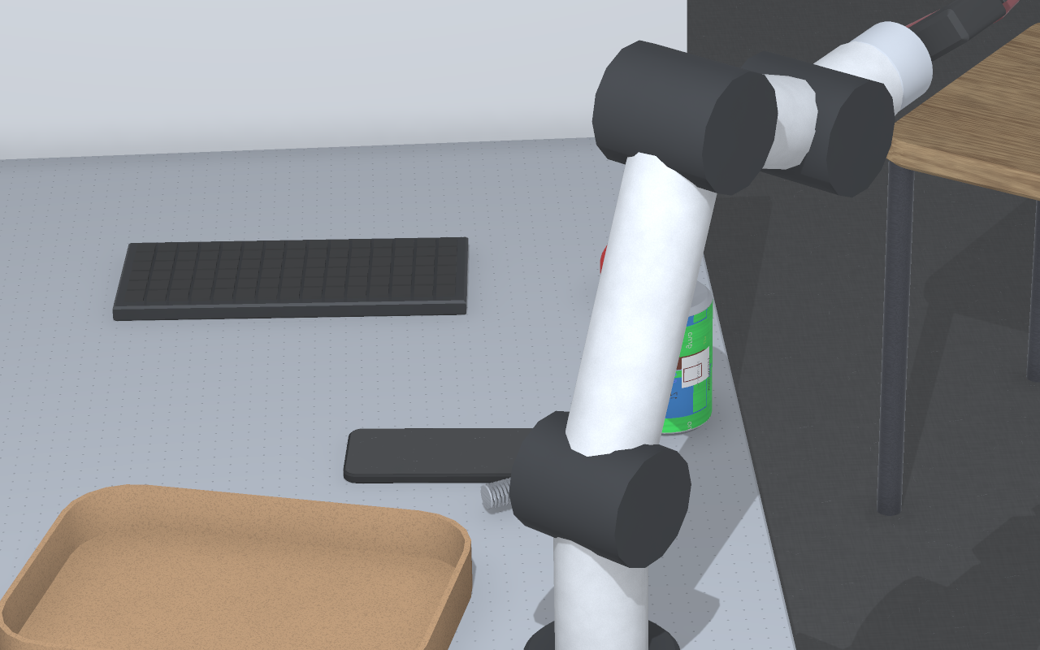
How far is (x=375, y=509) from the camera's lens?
2.396m

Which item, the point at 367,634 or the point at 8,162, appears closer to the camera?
the point at 367,634

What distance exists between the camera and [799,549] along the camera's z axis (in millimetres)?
3598

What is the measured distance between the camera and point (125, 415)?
8.587 feet

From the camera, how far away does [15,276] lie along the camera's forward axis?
285.1cm

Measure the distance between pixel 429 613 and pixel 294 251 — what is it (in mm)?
595

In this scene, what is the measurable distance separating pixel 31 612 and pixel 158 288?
0.504m

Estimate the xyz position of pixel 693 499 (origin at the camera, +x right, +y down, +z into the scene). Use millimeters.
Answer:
(132, 133, 2479)

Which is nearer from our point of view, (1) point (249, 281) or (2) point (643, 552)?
(2) point (643, 552)

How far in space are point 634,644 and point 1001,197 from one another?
2.328 metres

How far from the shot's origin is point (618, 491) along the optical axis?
2.113 m

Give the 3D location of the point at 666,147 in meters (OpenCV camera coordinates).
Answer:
(0.094, -0.114, 2.089)

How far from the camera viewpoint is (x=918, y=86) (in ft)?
7.524

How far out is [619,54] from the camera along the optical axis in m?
2.124

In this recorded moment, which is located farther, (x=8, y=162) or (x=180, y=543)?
(x=8, y=162)

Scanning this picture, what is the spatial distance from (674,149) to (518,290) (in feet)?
2.408

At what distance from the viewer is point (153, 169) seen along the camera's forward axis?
305.3 cm

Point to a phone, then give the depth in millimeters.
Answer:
(431, 455), 2531 millimeters
